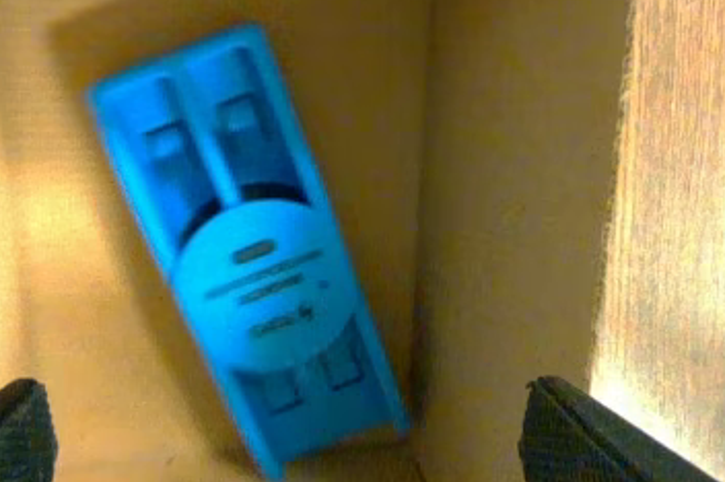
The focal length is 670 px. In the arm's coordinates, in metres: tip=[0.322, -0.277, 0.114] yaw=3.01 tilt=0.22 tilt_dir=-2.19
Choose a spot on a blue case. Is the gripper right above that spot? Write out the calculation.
Blue case: at (204, 143)
Going straight down, the gripper lands at: (256, 205)
Gap right in the image ≈ -0.014 m
Gap up in the image ≈ 0.017 m
Image right, in the arm's axes = (cos(yaw), sin(yaw)) = (cos(3.01), sin(3.01)) = (-0.991, 0.131)
Image up, in the arm's axes = (-sin(yaw), cos(yaw)) = (-0.131, -0.991)
Move = gap right * image right + gap up * image up = -0.014 * (-0.991, 0.131) + 0.017 * (-0.131, -0.991) = (0.012, -0.019) m
Goal = tip + move = (0.322, -0.277) + (0.012, -0.019) = (0.334, -0.296) m
Distance to move = sqrt(0.012^2 + (-0.019)^2) = 0.022 m
Lined up (within 0.02 m)? 0.022 >= 0.02, so no
